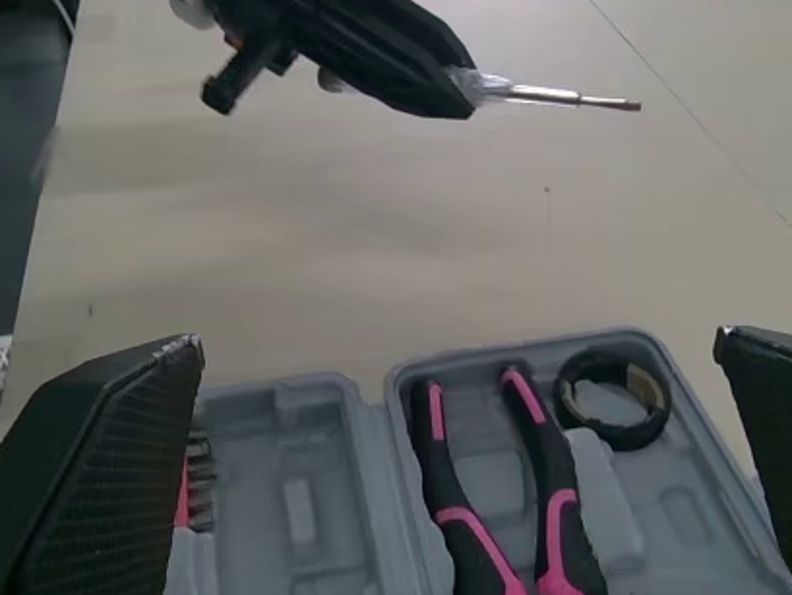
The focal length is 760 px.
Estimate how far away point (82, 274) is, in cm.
37.5
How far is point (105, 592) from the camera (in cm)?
6.8
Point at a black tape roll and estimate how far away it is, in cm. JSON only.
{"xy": [591, 365], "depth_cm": 31.2}
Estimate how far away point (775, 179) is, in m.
0.434
